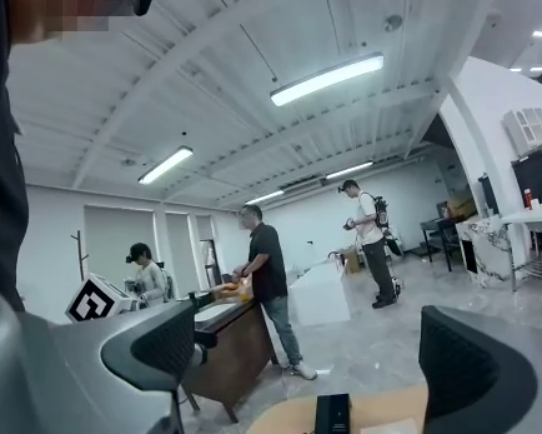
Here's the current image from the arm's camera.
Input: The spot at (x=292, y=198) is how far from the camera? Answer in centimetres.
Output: Its depth is about 478.0 centimetres.
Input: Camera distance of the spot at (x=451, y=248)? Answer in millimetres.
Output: Its depth is about 2253 millimetres.
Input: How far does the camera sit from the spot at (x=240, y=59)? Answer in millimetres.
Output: 1433 millimetres, roughly.
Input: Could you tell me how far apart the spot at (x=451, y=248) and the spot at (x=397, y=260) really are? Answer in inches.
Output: The distance is about 71.1 inches.
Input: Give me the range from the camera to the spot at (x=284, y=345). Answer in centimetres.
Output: It's roughly 141.4 centimetres from the lens.
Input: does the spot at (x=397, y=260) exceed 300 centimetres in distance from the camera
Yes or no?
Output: yes
